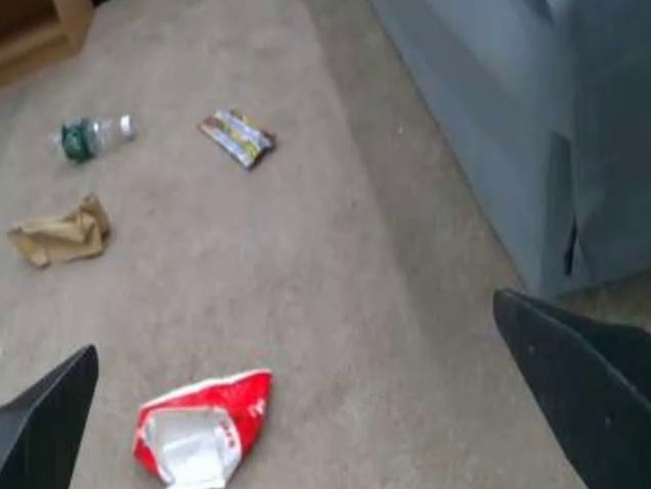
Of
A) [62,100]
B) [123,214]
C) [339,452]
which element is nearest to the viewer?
[339,452]

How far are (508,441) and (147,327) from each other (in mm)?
462

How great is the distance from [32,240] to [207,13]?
73.6 cm

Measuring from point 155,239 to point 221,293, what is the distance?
0.18 metres

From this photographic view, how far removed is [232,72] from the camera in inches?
42.71

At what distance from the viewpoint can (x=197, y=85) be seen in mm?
1093

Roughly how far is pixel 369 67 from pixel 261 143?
24.1cm

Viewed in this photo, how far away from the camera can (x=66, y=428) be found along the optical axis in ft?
0.34

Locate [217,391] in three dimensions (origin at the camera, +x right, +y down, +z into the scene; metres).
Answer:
(-0.122, 0.123, 0.552)

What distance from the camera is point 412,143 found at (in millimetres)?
792

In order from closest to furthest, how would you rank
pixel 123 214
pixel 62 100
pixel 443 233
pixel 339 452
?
pixel 339 452, pixel 443 233, pixel 123 214, pixel 62 100

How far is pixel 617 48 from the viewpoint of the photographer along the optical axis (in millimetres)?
356

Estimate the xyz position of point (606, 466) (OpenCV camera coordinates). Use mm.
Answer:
(52, 31, 100)

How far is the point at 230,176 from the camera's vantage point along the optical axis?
33.50 inches

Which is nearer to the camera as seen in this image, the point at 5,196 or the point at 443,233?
the point at 443,233

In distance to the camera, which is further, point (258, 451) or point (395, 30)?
point (395, 30)

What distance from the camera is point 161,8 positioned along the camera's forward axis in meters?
1.46

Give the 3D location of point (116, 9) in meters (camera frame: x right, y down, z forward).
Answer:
(-0.688, -0.582, 1.574)

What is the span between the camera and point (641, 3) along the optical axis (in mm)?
348

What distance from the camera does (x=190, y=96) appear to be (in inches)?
42.02

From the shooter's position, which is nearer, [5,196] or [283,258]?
[283,258]

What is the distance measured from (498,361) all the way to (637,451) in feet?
1.55

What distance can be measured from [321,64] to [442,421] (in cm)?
65.0
